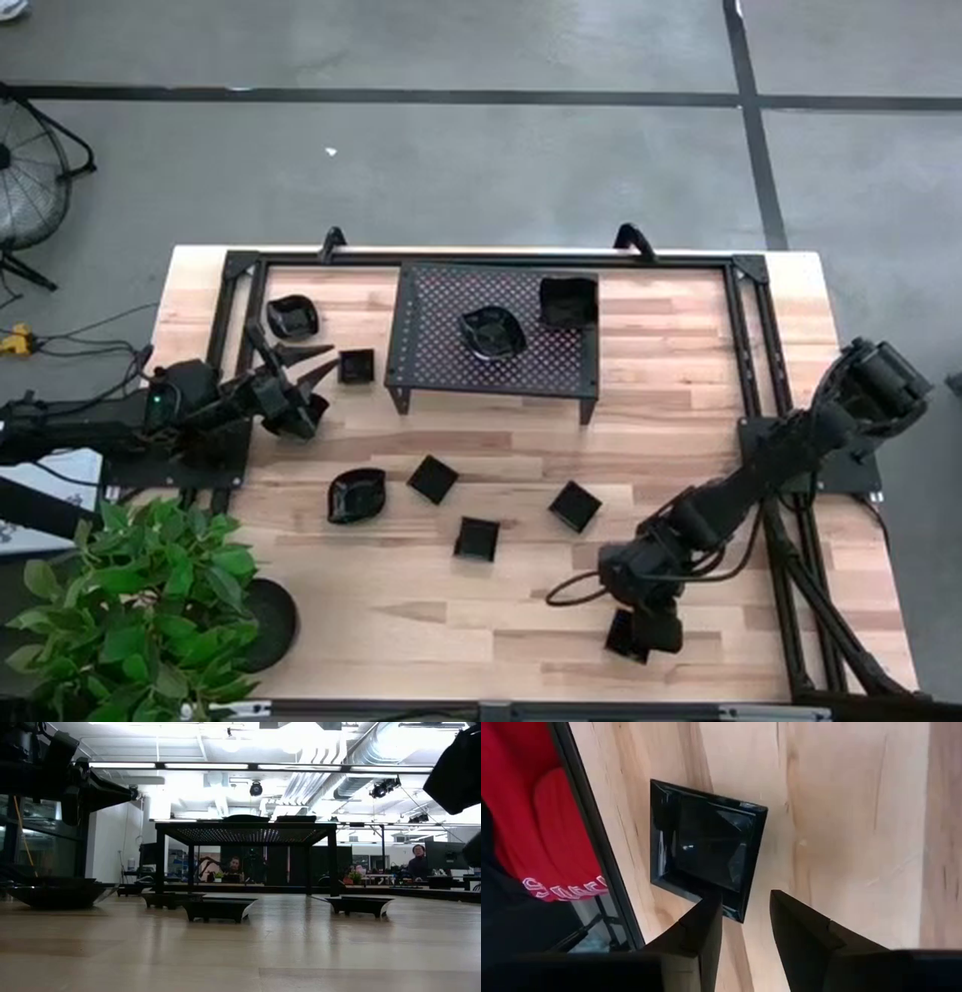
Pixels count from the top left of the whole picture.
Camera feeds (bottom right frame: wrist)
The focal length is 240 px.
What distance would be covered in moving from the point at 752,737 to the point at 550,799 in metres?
0.41

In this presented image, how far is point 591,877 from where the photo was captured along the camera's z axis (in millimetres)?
409

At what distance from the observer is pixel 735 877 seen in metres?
0.13

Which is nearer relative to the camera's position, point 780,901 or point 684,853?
point 780,901

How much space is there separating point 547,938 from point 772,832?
2300mm

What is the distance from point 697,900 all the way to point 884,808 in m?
0.10

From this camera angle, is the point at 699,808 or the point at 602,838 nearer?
the point at 699,808

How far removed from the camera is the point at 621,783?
0.15 m

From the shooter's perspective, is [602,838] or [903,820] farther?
[602,838]

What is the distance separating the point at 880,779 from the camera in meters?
0.09

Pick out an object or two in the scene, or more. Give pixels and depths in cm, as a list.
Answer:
- square plate (706,845): 13.2 cm

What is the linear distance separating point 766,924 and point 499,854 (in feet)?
1.65

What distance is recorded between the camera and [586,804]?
17.6 cm

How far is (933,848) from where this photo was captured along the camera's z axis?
0.306 ft

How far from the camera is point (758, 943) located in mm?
151

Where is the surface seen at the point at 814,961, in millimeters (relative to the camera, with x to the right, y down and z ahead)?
(23, 28, 64)

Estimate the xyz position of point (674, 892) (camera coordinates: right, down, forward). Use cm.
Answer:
(-3.2, 2.2, 14.9)

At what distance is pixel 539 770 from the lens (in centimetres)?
39.9
